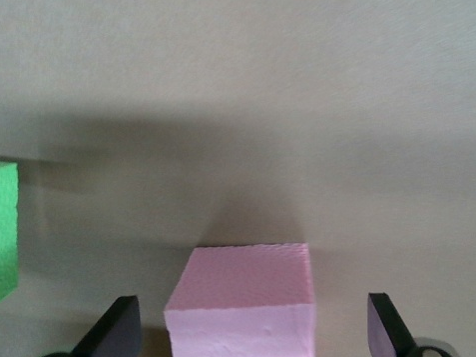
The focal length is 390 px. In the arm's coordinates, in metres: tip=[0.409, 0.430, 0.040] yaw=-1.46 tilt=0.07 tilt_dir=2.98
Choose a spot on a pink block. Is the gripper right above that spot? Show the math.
Pink block: pixel (244, 284)
Going straight down, the gripper lands at: (254, 301)
Gap right in the picture ~ -0.004 m
Gap up in the picture ~ 0.007 m
Picture right, in the arm's axes = (cos(yaw), sin(yaw)) = (cos(-1.46), sin(-1.46)) = (0.111, -0.994)
Picture up, in the arm's axes = (-sin(yaw), cos(yaw)) = (0.994, 0.111)
Move = gap right * picture right + gap up * picture up = -0.004 * (0.111, -0.994) + 0.007 * (0.994, 0.111) = (0.007, 0.005) m
New position = tip + move = (0.409, 0.430) + (0.007, 0.005) = (0.416, 0.435) m
Length of the move = sqrt(0.007**2 + 0.005**2) = 0.009 m
Lined up (within 0.02 m)? 0.009 < 0.02, so yes
